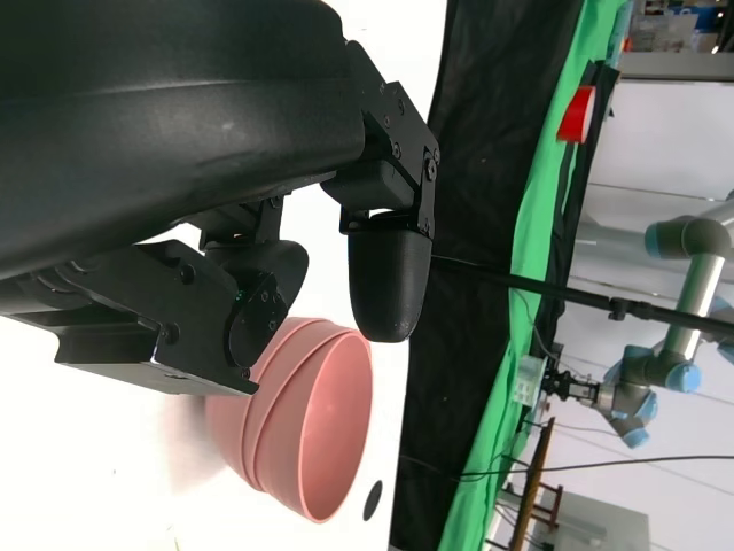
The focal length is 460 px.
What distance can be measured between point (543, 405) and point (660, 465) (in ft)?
2.10

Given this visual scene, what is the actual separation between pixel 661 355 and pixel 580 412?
2.408 ft

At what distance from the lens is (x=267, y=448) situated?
0.24 metres

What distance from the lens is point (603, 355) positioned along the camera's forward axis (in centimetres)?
178.5

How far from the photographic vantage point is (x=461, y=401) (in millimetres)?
922

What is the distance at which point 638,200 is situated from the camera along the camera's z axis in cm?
210.8

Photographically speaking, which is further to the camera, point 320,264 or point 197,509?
point 320,264

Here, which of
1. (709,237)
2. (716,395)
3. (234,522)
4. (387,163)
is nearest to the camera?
(387,163)

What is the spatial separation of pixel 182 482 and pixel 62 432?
0.11m

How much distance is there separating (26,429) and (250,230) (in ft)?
0.53

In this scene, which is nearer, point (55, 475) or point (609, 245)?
point (55, 475)

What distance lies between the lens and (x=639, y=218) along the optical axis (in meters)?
2.12

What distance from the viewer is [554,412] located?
180.7 centimetres

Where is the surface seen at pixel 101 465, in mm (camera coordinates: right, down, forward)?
(-147, 103, 244)

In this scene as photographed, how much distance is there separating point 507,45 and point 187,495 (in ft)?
2.52

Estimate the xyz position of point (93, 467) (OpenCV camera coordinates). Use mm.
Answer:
(-149, 102, 240)

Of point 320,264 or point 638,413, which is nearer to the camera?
point 320,264

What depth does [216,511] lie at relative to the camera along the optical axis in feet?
1.12

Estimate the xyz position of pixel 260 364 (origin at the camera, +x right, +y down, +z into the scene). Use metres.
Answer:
(-0.064, 0.051, 0.260)

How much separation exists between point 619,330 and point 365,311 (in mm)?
1880

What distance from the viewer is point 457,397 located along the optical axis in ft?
3.03

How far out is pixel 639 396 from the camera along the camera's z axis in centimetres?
116.2

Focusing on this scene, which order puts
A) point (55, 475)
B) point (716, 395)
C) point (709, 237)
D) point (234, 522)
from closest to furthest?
point (55, 475) < point (234, 522) < point (709, 237) < point (716, 395)
